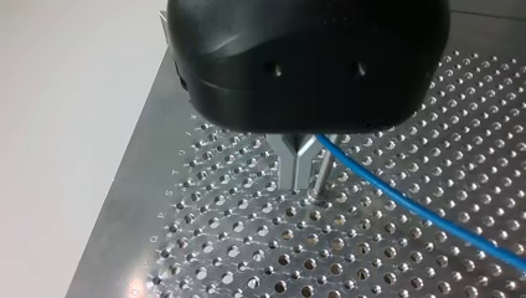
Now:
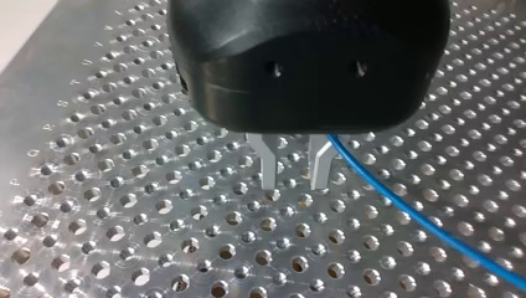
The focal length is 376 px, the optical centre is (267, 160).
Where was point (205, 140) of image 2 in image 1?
[263, 174]
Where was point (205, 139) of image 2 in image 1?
[263, 173]
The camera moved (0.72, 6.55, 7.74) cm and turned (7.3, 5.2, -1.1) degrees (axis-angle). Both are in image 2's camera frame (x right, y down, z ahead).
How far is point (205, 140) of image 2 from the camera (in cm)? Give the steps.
Same point in image 1: (263, 174)
Lens distortion: small
Without the rotation = (263, 174) rotated by (-7.3, -5.2, 1.1) degrees = (228, 222)
Parallax in y = 222 - 140 = 82 px
Pixels from centre = 222 - 160 = 62 px
Depth = (focal length · move down - pixels from centre · move ahead) / parallax = (376 · 6.55 - 62 · 7.74) / 82 = (2462.8 - 479.88) / 82 = 1982.92 / 82 = 24.2 cm
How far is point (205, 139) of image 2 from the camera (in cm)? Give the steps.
Same point in image 1: (263, 173)
Lens distortion: small
Without the rotation = (263, 173) rotated by (-7.3, -5.2, 1.1) degrees = (228, 221)
Parallax in y = 221 - 139 = 82 px
Pixels from centre = 221 - 160 = 61 px
Depth = (focal length · move down - pixels from centre · move ahead) / parallax = (376 · 6.55 - 61 · 7.74) / 82 = (2462.8 - 472.14) / 82 = 1990.66 / 82 = 24.3 cm
